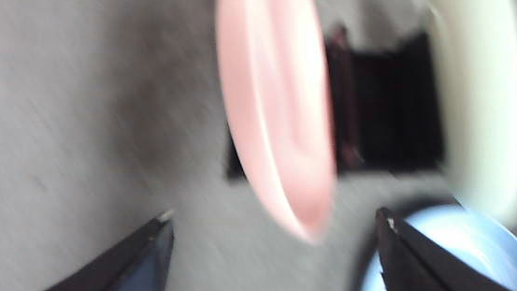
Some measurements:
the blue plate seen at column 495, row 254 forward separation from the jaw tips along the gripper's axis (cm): 22.1
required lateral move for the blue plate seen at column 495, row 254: right
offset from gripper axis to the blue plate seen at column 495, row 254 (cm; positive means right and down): [20.2, 18.2]
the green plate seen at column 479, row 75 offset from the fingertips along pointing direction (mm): 135
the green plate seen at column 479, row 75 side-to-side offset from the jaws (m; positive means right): 0.117
